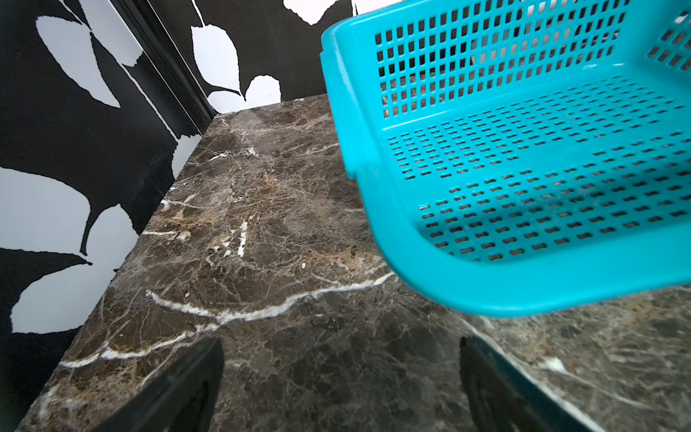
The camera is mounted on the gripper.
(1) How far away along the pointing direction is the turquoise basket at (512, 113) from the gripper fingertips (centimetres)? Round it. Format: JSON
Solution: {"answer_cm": 21}
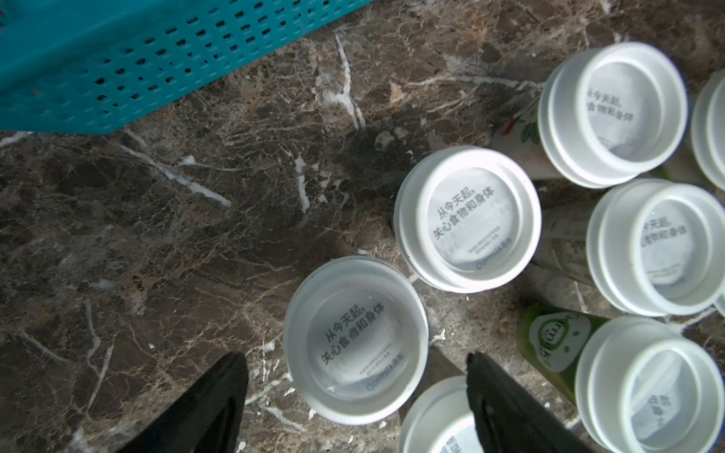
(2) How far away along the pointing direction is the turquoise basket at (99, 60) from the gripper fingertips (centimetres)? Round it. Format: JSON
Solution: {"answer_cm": 6}
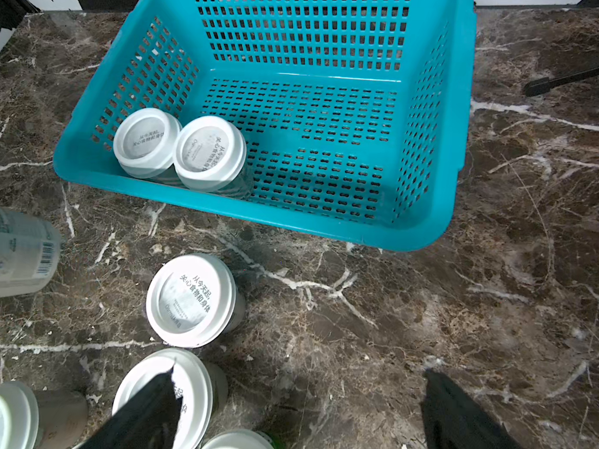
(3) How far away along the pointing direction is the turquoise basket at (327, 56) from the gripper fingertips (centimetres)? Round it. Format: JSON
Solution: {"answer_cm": 34}
